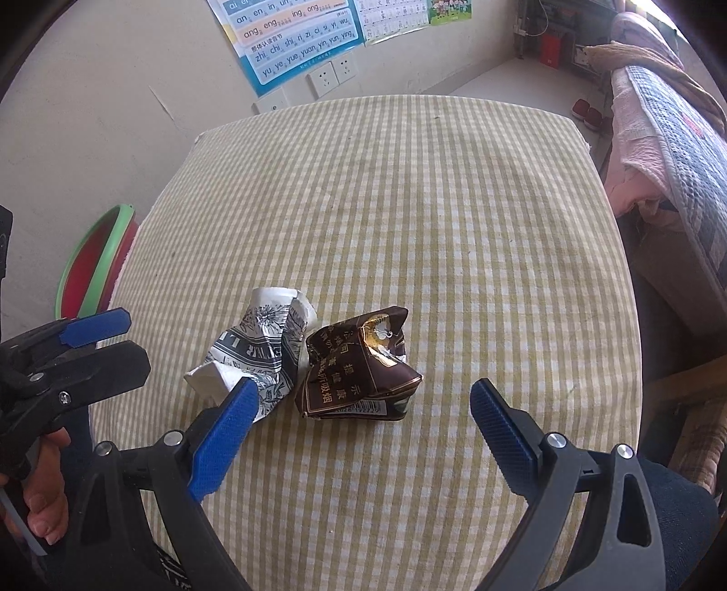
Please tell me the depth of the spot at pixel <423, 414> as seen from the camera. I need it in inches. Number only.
5.7
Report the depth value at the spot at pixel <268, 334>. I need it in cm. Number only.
14.8
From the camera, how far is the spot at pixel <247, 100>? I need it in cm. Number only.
48.4
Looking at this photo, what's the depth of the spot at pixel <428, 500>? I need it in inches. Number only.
4.9
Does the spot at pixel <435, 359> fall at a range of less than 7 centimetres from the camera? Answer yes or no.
no
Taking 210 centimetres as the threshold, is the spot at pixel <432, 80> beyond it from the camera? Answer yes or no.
no
